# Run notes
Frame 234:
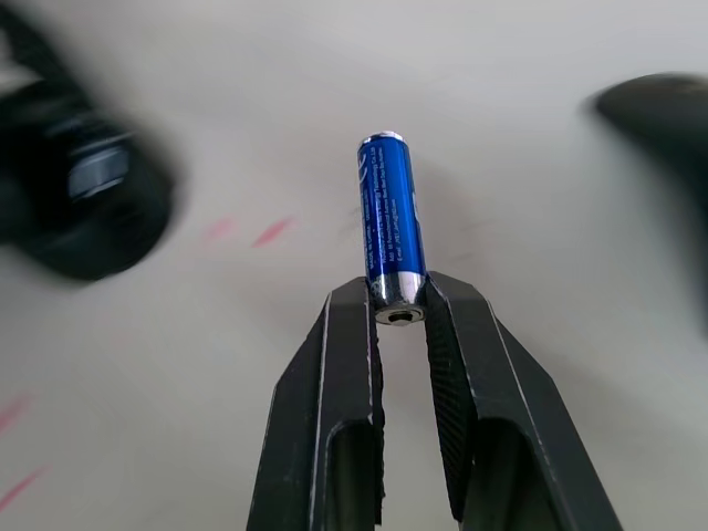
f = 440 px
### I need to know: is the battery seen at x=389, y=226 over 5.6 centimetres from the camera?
Yes

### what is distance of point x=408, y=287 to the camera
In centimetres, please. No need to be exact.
It's 9 centimetres away.

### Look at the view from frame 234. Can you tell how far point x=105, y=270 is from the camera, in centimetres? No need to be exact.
The camera is 14 centimetres from point x=105, y=270.

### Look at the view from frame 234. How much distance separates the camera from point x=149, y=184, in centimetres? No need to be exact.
I'd estimate 15 centimetres.

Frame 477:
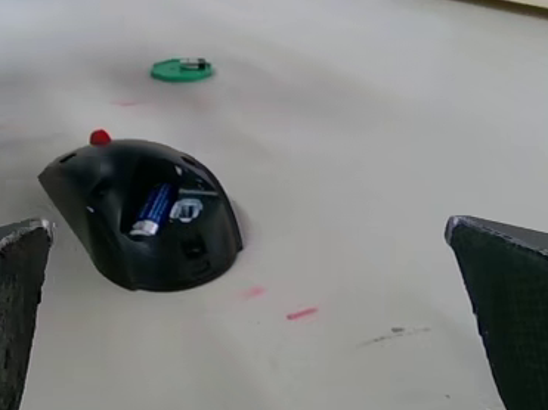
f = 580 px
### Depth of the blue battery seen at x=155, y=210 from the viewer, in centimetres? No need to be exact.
21 centimetres or so.

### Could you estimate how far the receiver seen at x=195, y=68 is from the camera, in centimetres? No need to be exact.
Estimated at 42 centimetres.

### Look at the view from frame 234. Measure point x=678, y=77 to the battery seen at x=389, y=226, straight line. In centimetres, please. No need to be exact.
Approximately 16 centimetres.

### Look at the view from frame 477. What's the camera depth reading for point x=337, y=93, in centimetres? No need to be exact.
Roughly 40 centimetres from the viewpoint.

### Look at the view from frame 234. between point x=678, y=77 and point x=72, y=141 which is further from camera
That's point x=678, y=77.

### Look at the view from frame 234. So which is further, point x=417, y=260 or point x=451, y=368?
Point x=417, y=260 is deeper.

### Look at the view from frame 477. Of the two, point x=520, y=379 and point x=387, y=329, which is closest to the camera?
Point x=520, y=379 is in front.

